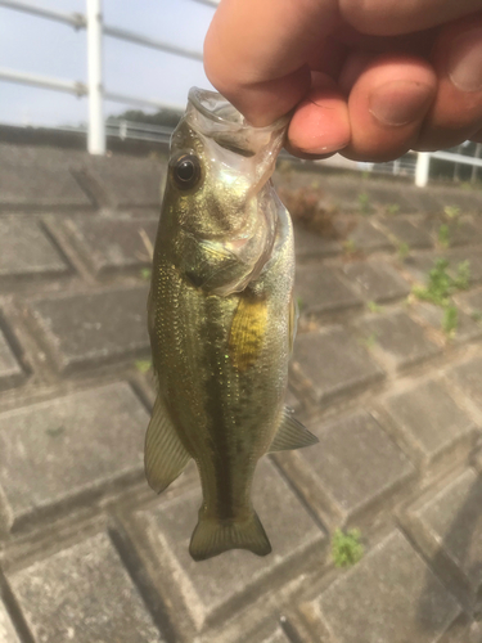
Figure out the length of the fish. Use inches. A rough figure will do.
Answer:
about 5 inches
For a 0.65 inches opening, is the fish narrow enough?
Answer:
no
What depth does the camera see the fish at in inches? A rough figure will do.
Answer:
about 7 inches
